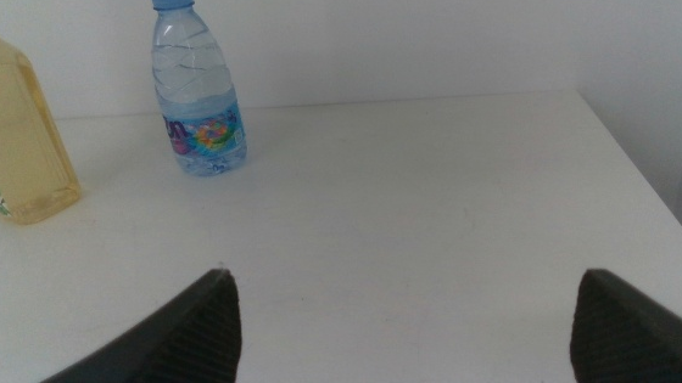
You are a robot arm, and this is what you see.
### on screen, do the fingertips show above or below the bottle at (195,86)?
below

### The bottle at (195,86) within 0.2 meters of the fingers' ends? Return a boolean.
false

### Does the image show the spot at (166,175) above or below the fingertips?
above

